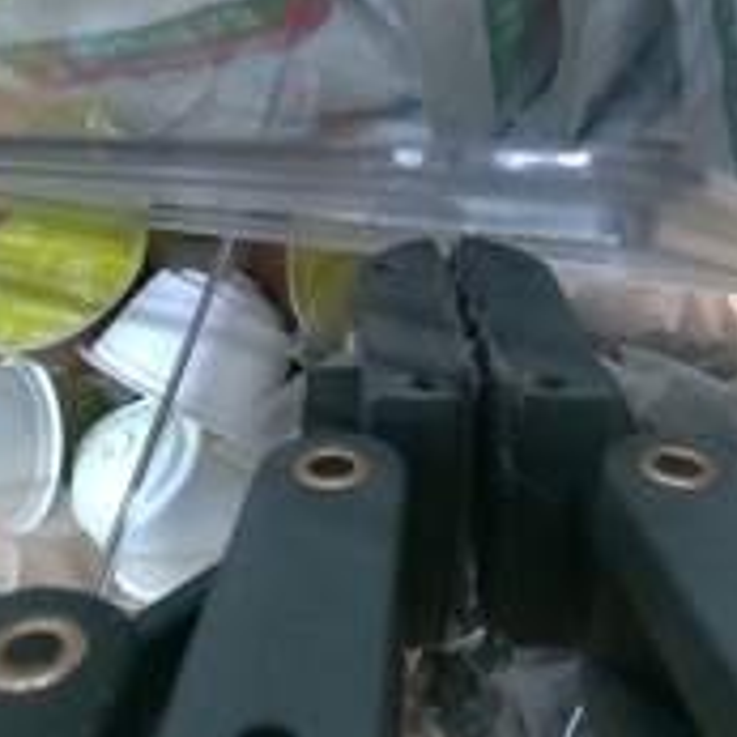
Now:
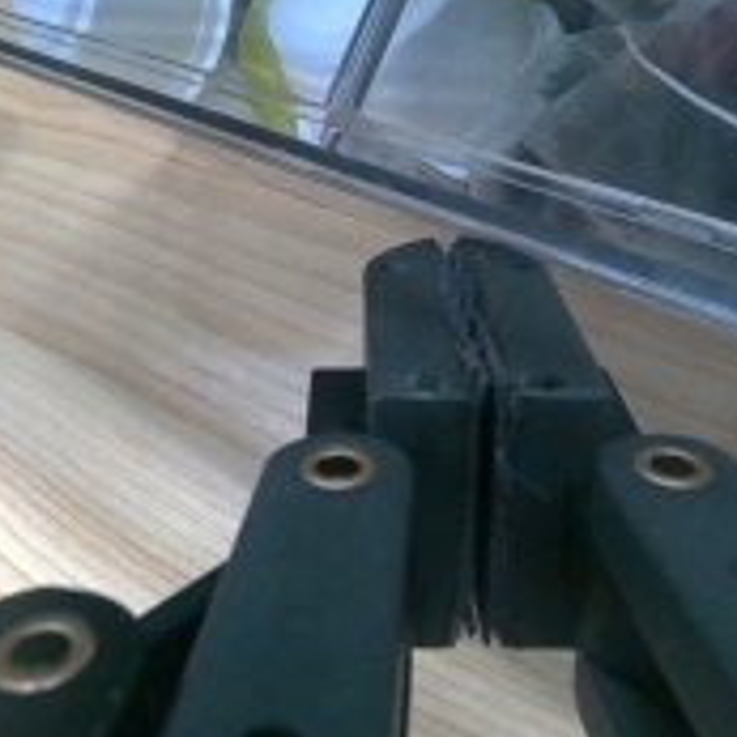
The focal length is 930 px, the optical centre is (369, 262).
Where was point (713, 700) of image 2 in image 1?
on the gripper
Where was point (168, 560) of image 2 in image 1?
out of view
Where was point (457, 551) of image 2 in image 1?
on the gripper
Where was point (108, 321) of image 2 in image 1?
out of view
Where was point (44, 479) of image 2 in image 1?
out of view
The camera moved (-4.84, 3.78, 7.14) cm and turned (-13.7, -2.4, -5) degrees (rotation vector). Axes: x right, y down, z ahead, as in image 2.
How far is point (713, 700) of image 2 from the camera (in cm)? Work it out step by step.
Match in image 1: it moves with the camera, so can't triangulate
Estimated depth ≈ 5.3 cm
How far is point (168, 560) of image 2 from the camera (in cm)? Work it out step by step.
Match in image 1: out of view, so can't triangulate
Estimated depth ≈ 18.0 cm
